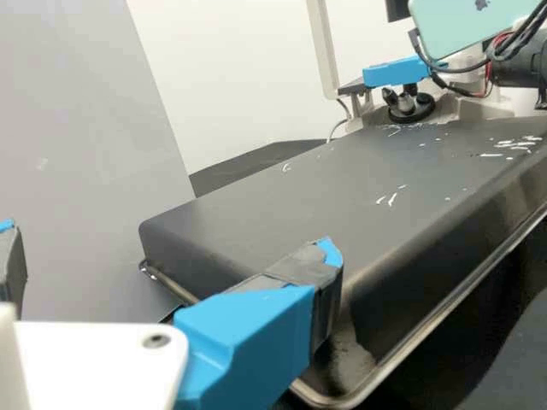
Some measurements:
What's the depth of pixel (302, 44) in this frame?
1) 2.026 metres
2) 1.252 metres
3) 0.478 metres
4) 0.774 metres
2
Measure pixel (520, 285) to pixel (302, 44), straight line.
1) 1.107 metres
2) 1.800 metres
1
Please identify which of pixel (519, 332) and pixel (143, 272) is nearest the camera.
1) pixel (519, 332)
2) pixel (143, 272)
1
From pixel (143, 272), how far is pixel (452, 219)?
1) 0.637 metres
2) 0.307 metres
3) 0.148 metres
2
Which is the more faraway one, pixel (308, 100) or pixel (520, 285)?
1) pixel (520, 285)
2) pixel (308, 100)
2
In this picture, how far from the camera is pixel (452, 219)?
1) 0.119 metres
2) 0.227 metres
2
